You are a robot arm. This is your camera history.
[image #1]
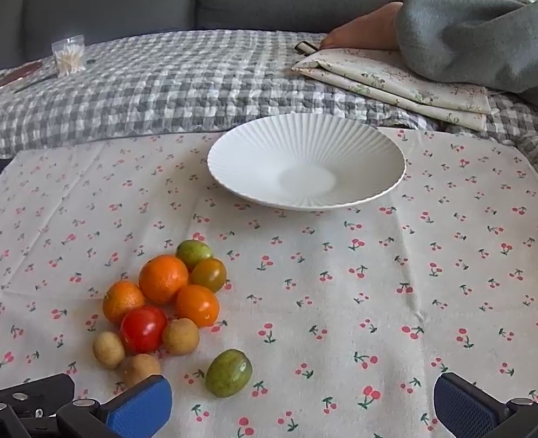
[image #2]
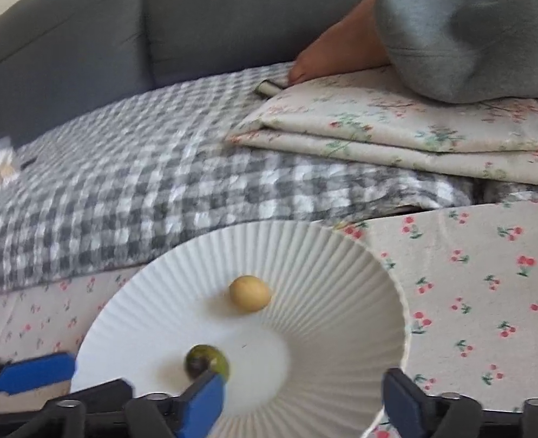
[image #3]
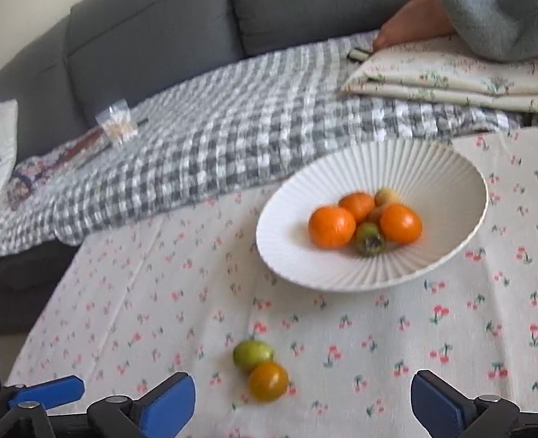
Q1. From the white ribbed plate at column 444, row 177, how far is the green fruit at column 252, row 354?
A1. ~24.4 cm

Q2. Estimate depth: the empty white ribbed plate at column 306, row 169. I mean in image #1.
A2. ~48.9 cm

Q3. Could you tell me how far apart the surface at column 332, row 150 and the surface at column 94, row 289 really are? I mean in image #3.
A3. ~37.5 cm

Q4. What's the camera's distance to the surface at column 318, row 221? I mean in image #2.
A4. ~33.6 cm

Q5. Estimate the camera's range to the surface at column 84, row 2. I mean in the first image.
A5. ~99.9 cm

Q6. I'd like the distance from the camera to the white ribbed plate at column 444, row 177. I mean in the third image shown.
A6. ~36.7 cm

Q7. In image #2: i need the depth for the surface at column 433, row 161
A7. ~32.7 cm

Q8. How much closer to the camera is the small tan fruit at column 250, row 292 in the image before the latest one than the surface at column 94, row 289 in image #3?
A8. 25.5 cm

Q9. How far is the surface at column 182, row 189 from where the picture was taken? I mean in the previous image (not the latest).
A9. ~39.8 cm

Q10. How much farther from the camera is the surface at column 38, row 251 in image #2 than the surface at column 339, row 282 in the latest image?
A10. 11.3 cm

